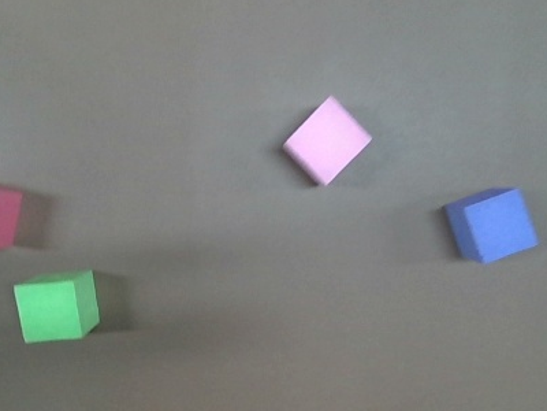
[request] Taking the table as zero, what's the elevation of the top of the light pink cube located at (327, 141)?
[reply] Approximately 5.4 cm
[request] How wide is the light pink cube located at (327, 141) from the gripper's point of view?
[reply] Approximately 6.7 cm
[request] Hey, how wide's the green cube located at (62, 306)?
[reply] Approximately 7.5 cm
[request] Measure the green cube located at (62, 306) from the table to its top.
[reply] Approximately 6.4 cm
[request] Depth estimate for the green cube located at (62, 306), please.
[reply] Approximately 52.1 cm
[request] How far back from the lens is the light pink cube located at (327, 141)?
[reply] Approximately 51.6 cm
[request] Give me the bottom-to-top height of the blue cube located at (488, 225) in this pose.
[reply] Approximately 6.0 cm
